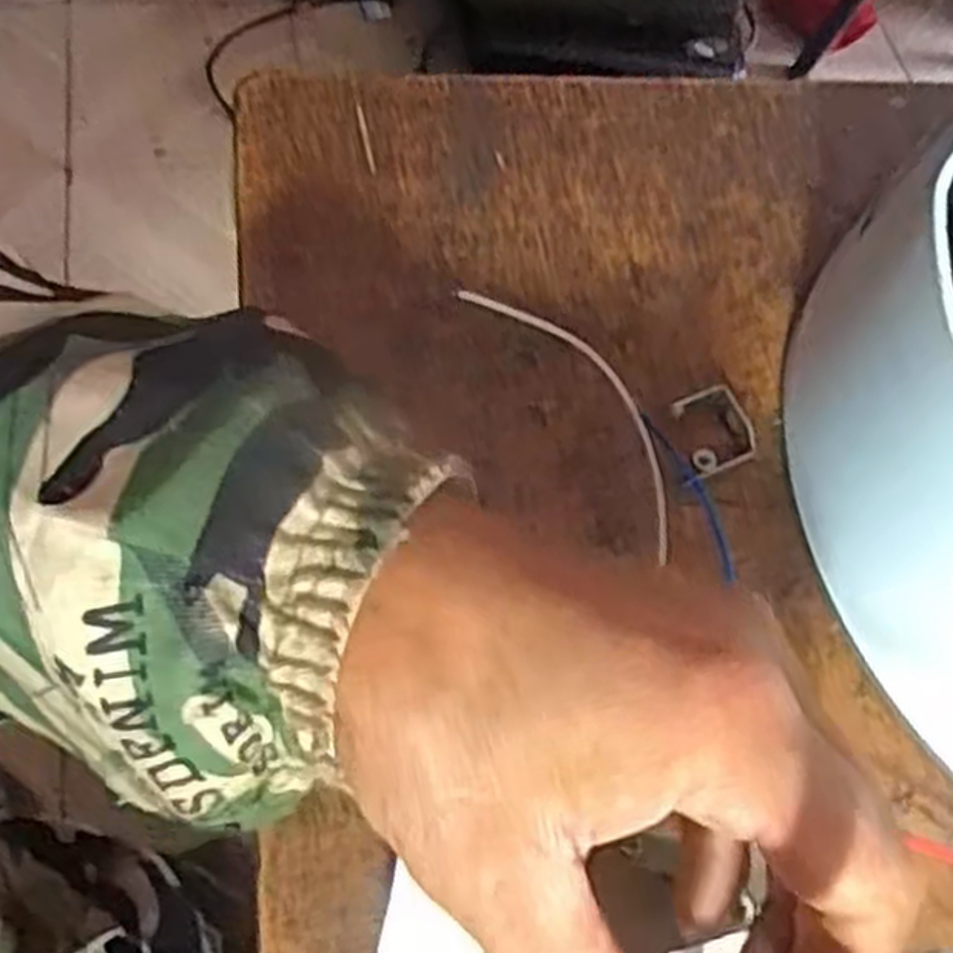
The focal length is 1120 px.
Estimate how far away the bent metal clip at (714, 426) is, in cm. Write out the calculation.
Edges: (695, 391), (730, 472)
Actual span ≈ 2.6 cm
Span in pixels = √((730 − 695)² + (472 − 391)²) = 88 px
Distance = focal length × actual span ÷ span in pixels = 1120 × 2.6 ÷ 88 = 33.1 cm
